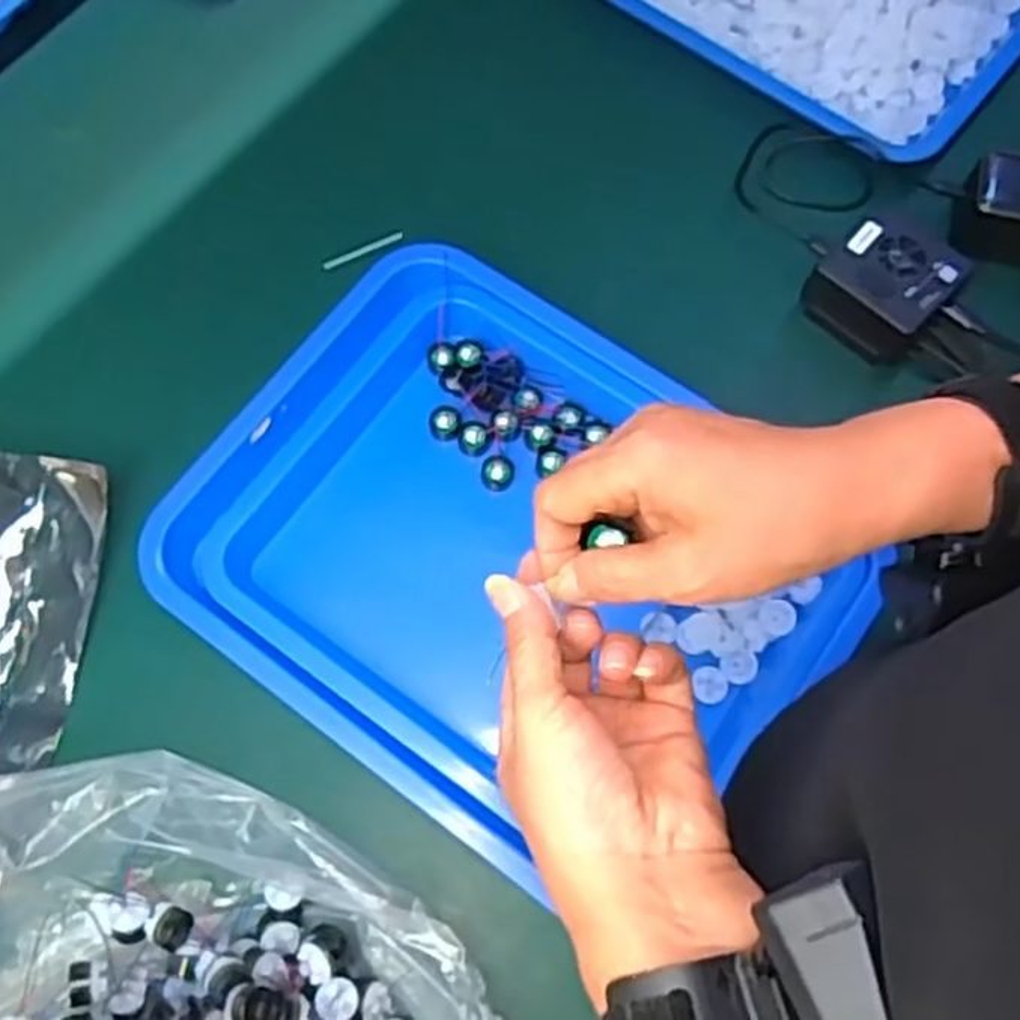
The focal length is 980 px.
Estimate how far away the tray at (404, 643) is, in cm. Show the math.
Opposite edges: (270, 377), (747, 749)
Real size ≈ 37.0 cm
Apparent size = √((747 − 270)² + (749 − 377)²) = 605 px
Distance = focal length × real size ÷ apparent size = 980 × 37.0 ÷ 605 = 59.9 cm
